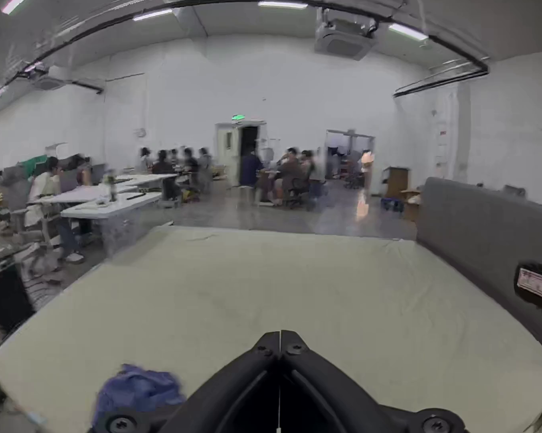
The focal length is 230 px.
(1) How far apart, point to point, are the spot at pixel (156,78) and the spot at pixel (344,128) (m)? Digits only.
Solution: 6.56
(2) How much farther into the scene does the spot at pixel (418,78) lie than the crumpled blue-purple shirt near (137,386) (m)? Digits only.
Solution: 5.88
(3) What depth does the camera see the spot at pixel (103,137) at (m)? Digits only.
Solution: 6.72
